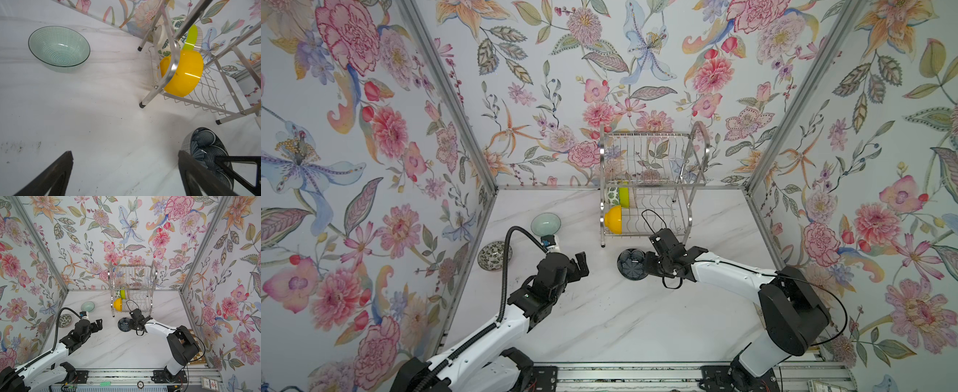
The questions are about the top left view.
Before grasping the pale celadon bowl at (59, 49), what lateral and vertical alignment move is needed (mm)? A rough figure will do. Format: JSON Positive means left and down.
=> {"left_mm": 160, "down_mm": -61}
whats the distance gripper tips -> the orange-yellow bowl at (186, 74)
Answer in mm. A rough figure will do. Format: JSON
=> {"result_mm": 205}
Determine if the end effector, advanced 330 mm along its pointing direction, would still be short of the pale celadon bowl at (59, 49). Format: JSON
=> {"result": false}
